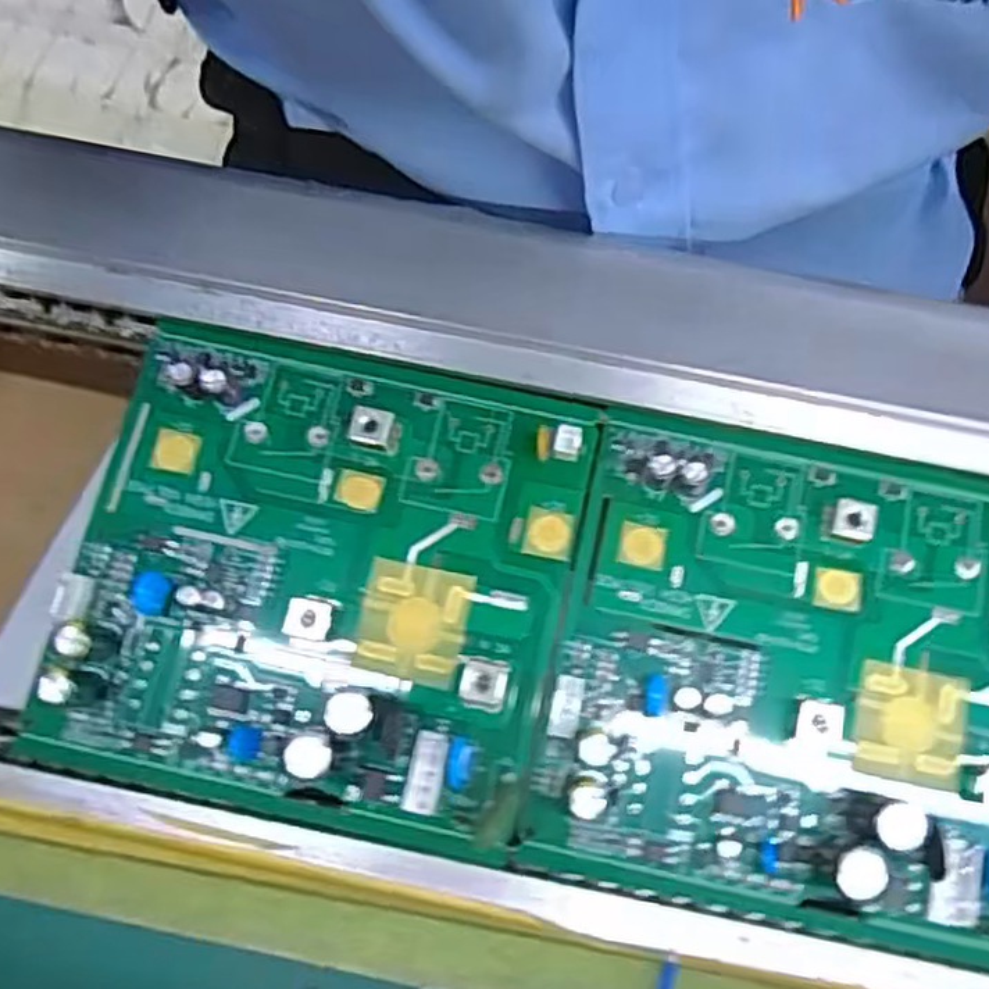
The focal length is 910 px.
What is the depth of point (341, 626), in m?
0.232
